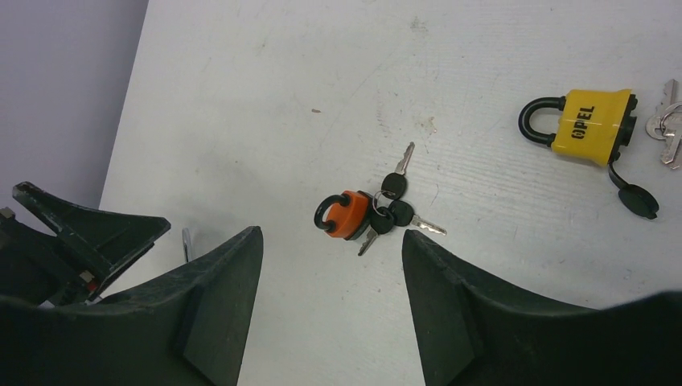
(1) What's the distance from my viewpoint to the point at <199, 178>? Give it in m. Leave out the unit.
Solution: 0.458
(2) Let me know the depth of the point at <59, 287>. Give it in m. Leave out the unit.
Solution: 0.291
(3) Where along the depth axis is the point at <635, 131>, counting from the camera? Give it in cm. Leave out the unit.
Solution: 23.5
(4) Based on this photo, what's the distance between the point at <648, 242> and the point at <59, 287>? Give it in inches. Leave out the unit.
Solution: 17.6
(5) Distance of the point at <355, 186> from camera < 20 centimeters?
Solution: No.
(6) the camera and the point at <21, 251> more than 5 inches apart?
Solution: Yes.
